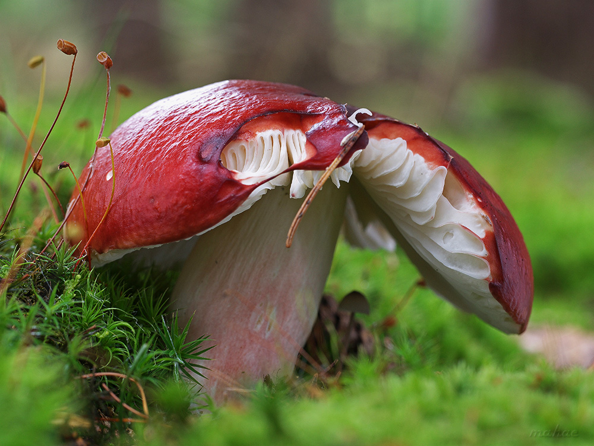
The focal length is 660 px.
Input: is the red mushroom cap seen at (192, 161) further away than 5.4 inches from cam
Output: No
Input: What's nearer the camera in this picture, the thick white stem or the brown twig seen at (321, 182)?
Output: brown twig
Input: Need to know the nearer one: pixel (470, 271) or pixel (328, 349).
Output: pixel (470, 271)
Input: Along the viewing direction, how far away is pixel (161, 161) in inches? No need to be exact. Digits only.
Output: 4
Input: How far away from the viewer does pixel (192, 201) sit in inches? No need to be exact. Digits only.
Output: 4
